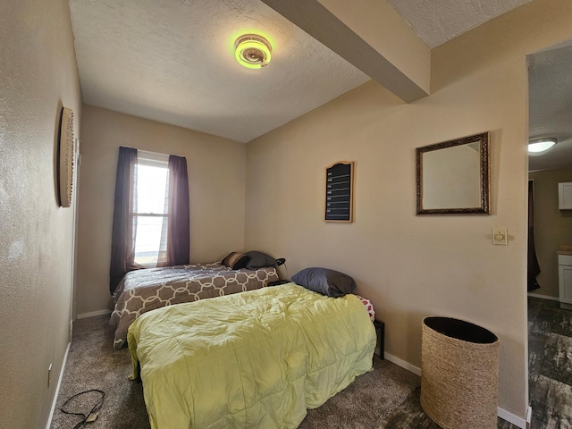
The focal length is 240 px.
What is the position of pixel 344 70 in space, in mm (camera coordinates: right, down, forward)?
(562, -1385, 2330)

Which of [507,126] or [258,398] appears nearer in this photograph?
[258,398]

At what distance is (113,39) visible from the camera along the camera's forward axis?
1995 millimetres

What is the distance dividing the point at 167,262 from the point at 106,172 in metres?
1.48

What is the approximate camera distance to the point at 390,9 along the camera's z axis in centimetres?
165

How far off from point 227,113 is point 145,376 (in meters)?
3.05

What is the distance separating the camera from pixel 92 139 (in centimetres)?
320

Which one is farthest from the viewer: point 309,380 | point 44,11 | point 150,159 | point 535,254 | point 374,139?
point 535,254

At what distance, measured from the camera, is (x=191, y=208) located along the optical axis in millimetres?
3961

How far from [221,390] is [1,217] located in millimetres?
1158

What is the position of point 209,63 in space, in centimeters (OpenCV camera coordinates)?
(-71, -140, 225)

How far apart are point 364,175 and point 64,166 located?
242cm

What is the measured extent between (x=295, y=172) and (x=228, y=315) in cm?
213

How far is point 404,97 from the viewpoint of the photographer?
210 cm

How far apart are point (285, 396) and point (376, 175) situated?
1.98 metres

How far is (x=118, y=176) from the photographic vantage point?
3.30 metres

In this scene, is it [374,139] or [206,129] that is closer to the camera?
[374,139]

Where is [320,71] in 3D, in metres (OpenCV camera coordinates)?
(0.34, -1.39, 2.37)

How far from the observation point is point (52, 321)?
4.94 ft

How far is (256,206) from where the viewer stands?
165 inches

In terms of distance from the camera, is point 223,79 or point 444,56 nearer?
point 444,56

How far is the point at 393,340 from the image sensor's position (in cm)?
223

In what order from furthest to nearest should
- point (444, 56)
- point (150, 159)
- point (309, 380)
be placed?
1. point (150, 159)
2. point (444, 56)
3. point (309, 380)
